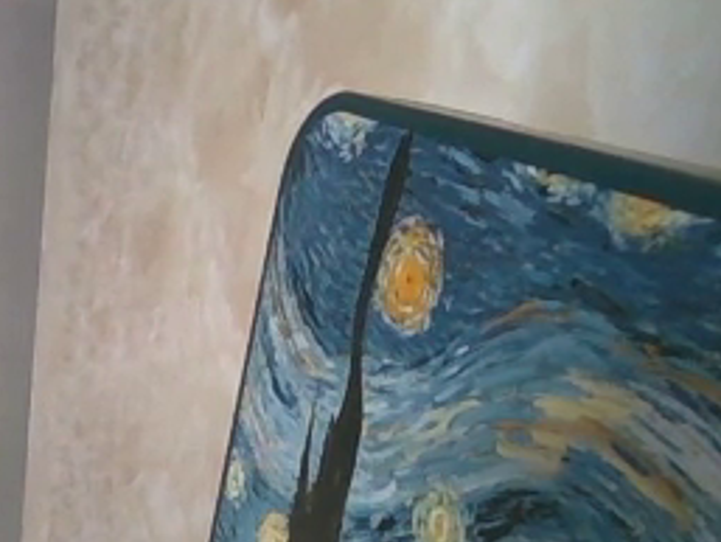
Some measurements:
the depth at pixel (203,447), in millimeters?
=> 377 millimeters
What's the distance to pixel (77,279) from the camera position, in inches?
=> 22.2 inches
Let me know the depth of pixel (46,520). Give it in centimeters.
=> 56.6 centimeters
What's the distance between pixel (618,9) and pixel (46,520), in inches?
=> 17.6 inches
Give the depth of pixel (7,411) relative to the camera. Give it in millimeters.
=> 685 millimeters
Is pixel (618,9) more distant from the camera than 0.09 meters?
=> yep
